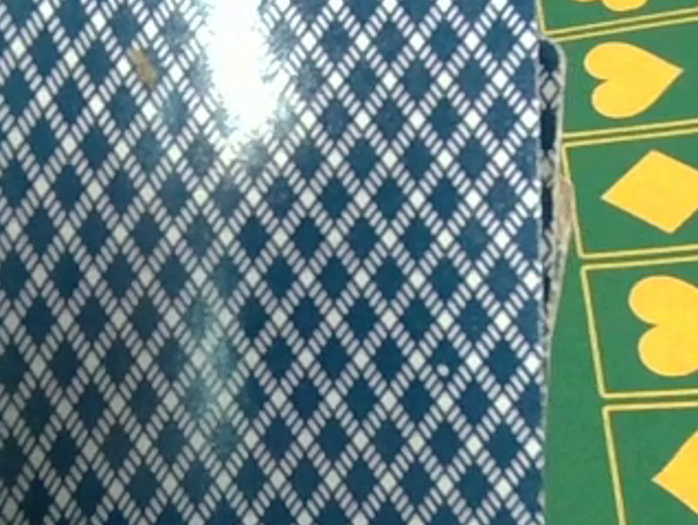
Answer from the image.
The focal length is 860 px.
How far does the camera sit from point (413,86)? No need to be exact.

3 inches

I need to know if point (257,119) is closer than 1.2 inches to the camera. (Y/N)

N

I want to know how far point (257,119) is from point (286,464). No need to be exact.

1 inch

How far does point (538,253) lie from the point of view of this shot? No need to be exact.

3 inches

need distance point (145,104) to point (255,387)
No need to be exact.

1 inch

More than 1 inch between the camera and point (255,387)? (Y/N)

Y

